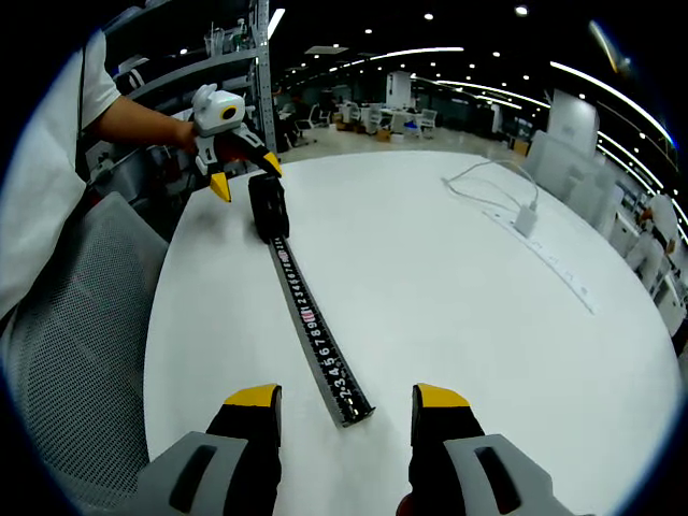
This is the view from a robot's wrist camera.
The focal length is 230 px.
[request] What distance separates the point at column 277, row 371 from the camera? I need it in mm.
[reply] 172 mm
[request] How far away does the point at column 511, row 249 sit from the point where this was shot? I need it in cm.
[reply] 30.1 cm
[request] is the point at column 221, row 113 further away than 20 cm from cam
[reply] Yes
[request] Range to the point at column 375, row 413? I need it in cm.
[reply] 14.8 cm
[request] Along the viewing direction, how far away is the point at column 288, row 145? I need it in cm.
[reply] 297.8 cm
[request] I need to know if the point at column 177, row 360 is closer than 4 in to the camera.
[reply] No
